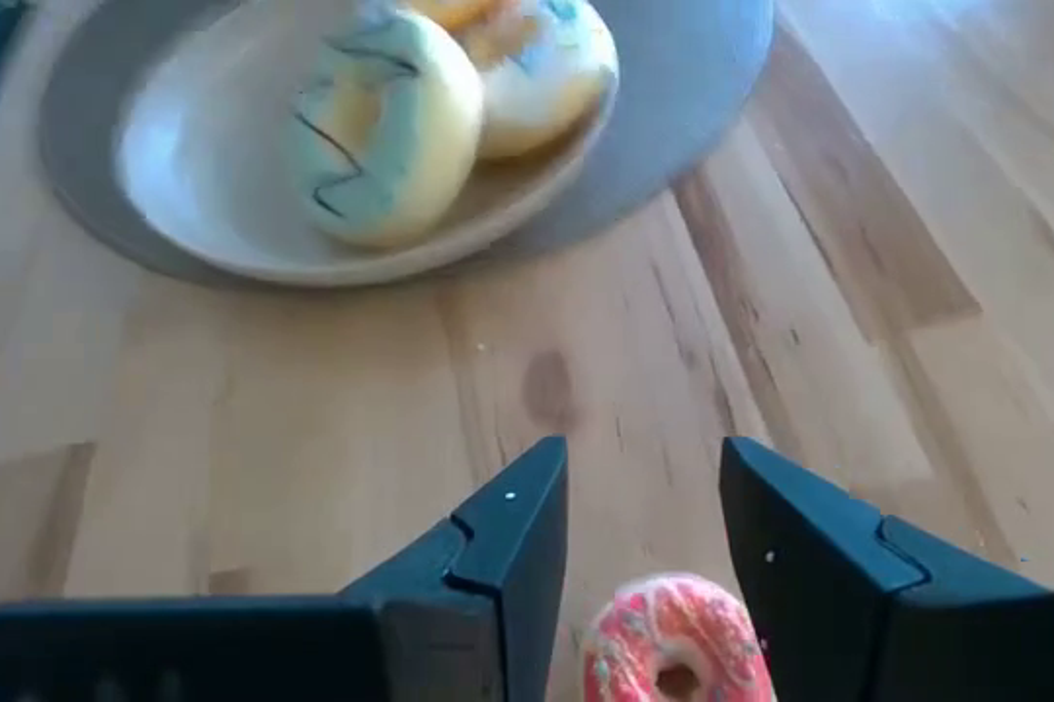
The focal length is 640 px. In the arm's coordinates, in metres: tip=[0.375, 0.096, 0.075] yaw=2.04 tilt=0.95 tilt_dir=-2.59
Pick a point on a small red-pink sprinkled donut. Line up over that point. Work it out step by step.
Small red-pink sprinkled donut: at (672, 638)
Spot straight below the gripper: (667, 570)
Gap right in the picture ≈ 0.000 m
Gap up in the picture ≈ -0.017 m
Picture right, in the arm's axes = (cos(yaw), sin(yaw)) = (cos(2.04), sin(2.04)) = (-0.452, 0.892)
Picture up, in the arm's axes = (-sin(yaw), cos(yaw)) = (-0.892, -0.452)
Move = gap right × picture right + gap up × picture up = 0.000 × (-0.452, 0.892) + (-0.017) × (-0.892, -0.452) = (0.015, 0.008) m
Target = tip + move = (0.375, 0.096) + (0.015, 0.008) = (0.390, 0.104) m
Length of the move = √(0.015² + 0.008²) = 0.017 m
Lined up already (within 0.02 m)? 0.017 < 0.02, so yes
